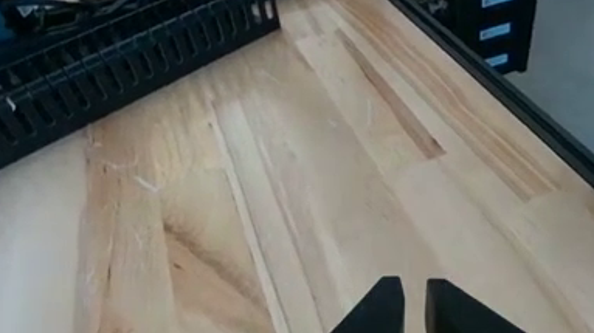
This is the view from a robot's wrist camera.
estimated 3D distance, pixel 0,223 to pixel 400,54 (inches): 12.6
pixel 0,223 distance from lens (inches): 14.0
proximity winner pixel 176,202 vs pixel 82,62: pixel 176,202
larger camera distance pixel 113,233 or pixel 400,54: pixel 400,54
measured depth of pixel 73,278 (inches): 12.0
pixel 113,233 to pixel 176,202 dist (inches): 1.6
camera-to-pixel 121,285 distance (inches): 11.6
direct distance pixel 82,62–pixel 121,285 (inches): 7.9
